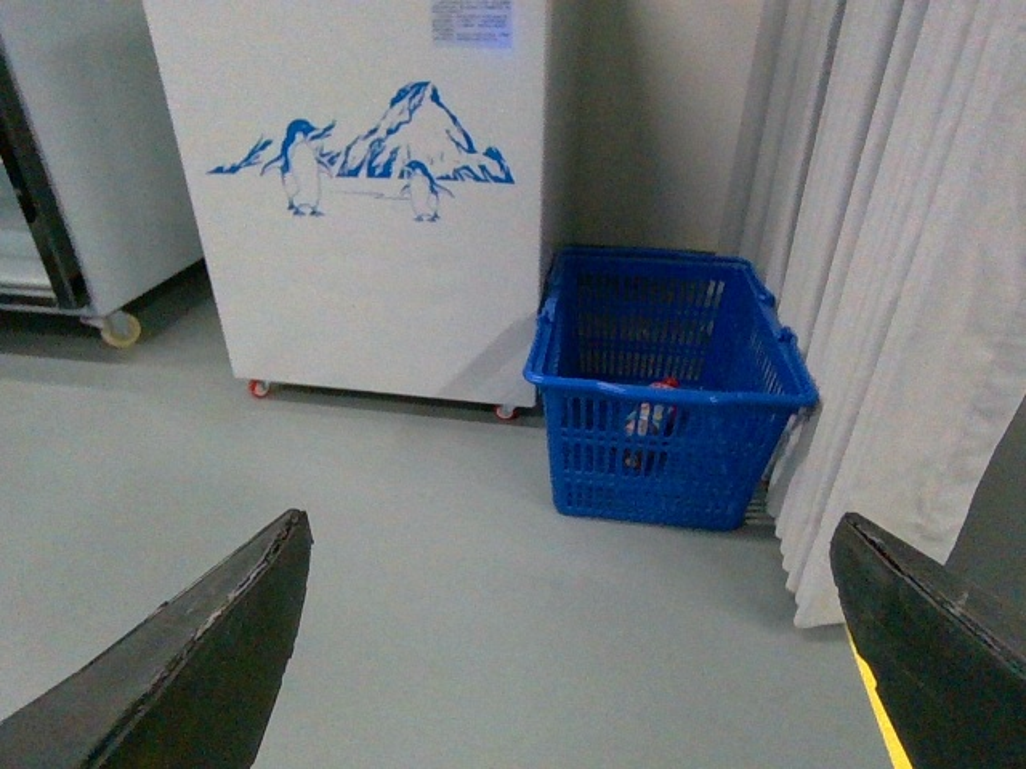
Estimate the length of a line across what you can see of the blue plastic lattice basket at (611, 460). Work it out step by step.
Physical span ≈ 33.0 cm
Opposite edges: (524, 374), (815, 401)
Span in the image = √((815 - 524)² + (401 - 374)²) = 292 px
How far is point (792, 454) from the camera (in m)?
0.794
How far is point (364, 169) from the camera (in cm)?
83.9
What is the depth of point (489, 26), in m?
0.742
